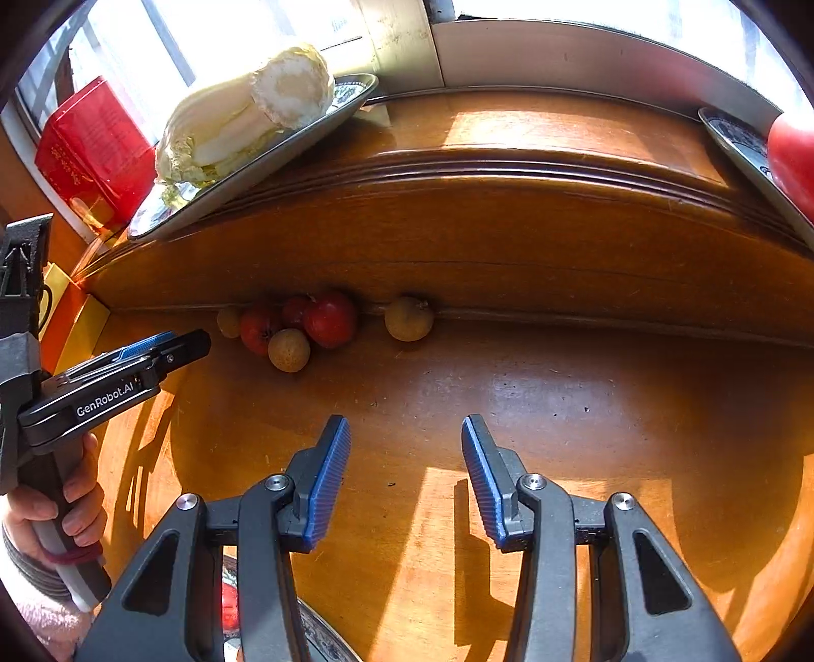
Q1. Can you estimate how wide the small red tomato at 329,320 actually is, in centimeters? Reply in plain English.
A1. The small red tomato at 329,320 is approximately 3.0cm in width.

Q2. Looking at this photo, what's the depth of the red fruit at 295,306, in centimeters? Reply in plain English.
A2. In this image, the depth of the red fruit at 295,306 is roughly 18.8cm.

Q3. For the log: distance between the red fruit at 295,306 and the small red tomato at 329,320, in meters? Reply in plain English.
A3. From the red fruit at 295,306 to the small red tomato at 329,320 it is 0.036m.

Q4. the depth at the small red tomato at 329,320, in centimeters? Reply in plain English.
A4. The small red tomato at 329,320 lies at roughly 16.9cm from the camera.

